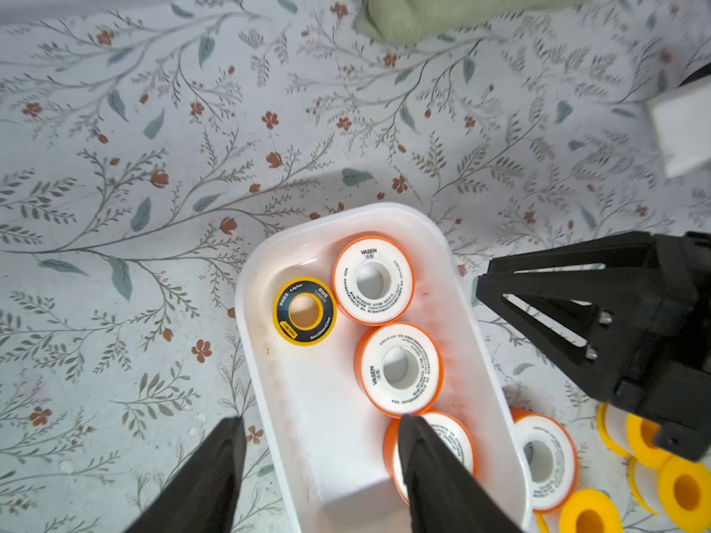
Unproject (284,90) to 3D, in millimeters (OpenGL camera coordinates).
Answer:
(-72, 163, -288)

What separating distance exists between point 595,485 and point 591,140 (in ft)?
1.064

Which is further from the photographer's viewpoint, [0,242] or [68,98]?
[68,98]

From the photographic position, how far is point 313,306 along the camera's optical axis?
0.840ft

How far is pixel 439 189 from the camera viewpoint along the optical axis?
0.305 meters

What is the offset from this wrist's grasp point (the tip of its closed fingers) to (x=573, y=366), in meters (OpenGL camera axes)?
(0.123, 0.000, -0.074)

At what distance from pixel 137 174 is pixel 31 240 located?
9.7 centimetres

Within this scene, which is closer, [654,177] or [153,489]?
[153,489]

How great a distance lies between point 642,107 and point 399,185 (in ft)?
1.013

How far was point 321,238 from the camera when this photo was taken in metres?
0.243

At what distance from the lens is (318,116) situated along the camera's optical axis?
0.953 feet

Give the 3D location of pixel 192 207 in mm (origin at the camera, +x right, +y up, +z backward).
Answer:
(-146, 50, -254)

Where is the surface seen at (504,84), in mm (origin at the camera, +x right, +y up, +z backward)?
(160, 186, -339)

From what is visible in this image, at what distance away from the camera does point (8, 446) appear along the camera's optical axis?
203mm

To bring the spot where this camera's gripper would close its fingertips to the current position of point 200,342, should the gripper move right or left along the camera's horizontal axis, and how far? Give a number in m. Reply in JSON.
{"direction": "left", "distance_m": 0.123}

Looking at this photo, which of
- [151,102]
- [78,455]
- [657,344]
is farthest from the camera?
[151,102]

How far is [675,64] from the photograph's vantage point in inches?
15.36

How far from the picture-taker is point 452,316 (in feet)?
0.805

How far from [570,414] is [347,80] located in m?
0.372

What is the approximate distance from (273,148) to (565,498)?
381 mm

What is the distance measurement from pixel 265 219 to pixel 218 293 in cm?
7.4

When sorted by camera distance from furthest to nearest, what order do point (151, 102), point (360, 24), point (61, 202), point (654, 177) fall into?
point (654, 177), point (360, 24), point (151, 102), point (61, 202)

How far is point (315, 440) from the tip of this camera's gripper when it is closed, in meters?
0.173

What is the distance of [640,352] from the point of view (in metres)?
0.147

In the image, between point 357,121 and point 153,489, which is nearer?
point 153,489

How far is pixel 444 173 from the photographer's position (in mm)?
308

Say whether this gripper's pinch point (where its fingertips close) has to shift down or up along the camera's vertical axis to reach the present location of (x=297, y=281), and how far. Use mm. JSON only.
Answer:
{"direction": "up", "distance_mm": 38}
